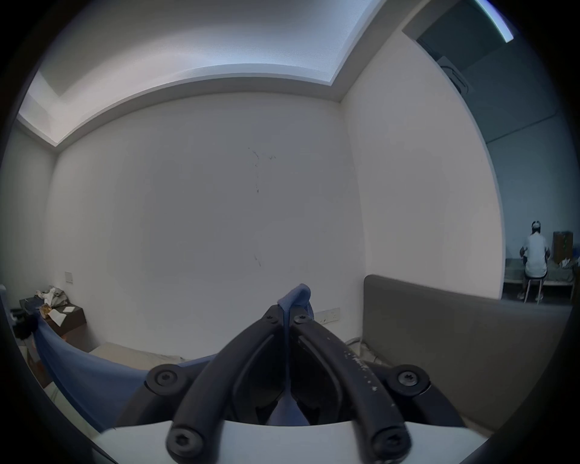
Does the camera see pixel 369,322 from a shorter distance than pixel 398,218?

No.

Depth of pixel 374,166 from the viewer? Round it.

89 centimetres.

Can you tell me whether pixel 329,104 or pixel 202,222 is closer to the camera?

Pixel 202,222.

